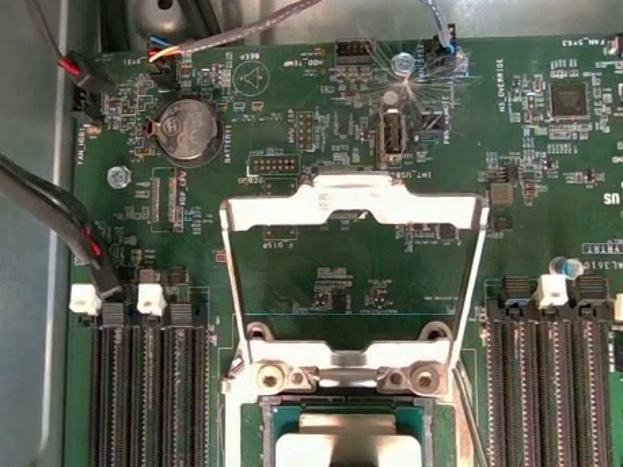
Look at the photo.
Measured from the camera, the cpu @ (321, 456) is 6.1 inches away.
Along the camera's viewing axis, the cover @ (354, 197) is 4.8 inches out.
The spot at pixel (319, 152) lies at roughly 6.9 inches from the camera.
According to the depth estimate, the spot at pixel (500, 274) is 6.6 inches from the camera.
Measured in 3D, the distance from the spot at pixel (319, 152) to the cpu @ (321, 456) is 3.6 inches.
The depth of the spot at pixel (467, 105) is 6.9 inches.
